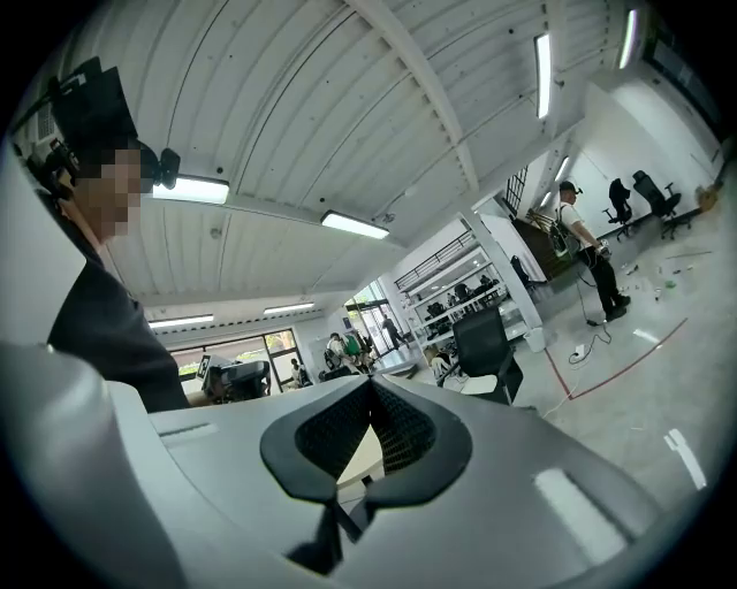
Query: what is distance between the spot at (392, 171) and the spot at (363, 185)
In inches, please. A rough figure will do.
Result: 16 inches
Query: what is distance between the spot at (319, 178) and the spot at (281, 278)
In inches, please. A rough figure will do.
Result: 82 inches
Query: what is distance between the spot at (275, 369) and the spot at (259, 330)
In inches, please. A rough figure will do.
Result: 47 inches
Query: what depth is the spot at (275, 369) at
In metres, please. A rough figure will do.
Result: 4.31 metres
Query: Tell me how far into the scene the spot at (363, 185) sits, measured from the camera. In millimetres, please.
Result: 2002 millimetres
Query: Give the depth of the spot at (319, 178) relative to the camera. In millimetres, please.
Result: 1661 millimetres
